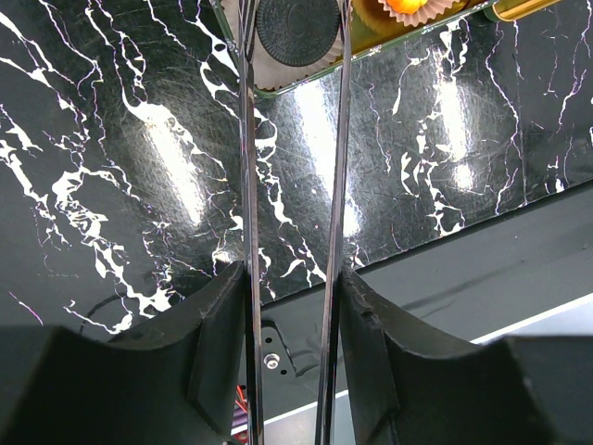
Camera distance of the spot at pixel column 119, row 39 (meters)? 0.228 meters
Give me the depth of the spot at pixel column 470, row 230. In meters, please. 0.322 meters
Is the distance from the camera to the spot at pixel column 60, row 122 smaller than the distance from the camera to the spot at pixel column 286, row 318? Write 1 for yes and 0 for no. 1
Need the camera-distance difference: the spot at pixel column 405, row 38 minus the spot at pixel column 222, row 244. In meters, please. -0.075 meters
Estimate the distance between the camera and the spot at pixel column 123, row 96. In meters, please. 0.240 meters
